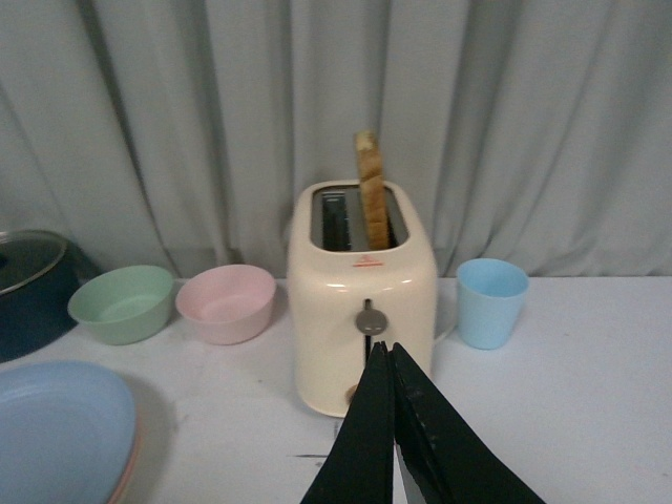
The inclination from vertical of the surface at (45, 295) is 3 degrees.
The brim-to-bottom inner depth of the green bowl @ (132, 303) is 4.4 centimetres.
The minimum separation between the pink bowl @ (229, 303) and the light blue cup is 21.0 centimetres.
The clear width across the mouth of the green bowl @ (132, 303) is 10.9 centimetres.
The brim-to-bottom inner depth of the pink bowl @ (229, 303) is 4.3 centimetres.
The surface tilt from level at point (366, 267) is 2 degrees.
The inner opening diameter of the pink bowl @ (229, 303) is 11.1 centimetres.
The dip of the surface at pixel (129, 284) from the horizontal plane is 68 degrees.
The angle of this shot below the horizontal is 31 degrees.
